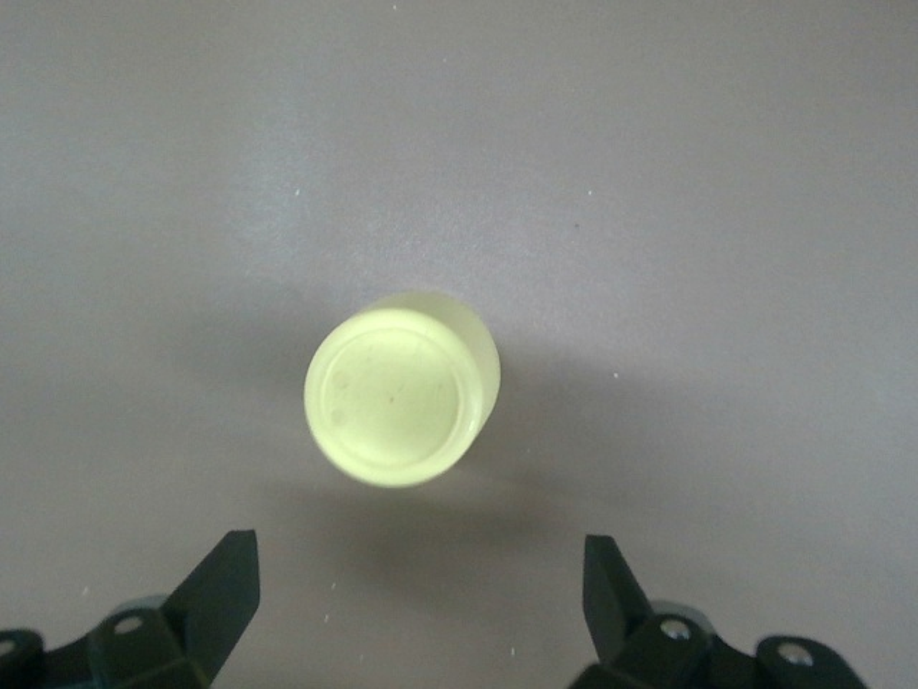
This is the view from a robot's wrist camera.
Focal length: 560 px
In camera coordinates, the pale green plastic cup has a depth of seventeen centimetres.
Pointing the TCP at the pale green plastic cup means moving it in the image up.
